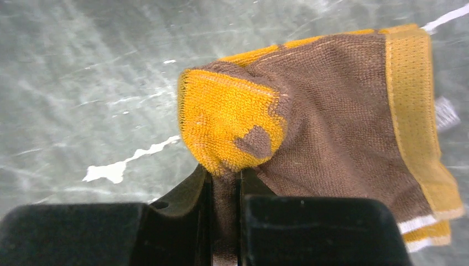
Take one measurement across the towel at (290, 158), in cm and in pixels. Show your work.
Real size: about 10.8 cm
Opposite edges: (213, 174), (435, 129)
Apparent size = sqrt((435 - 213)^2 + (174 - 129)^2) = 227 px
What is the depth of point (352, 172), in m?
0.128
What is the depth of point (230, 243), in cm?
11.2
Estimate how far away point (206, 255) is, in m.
0.088
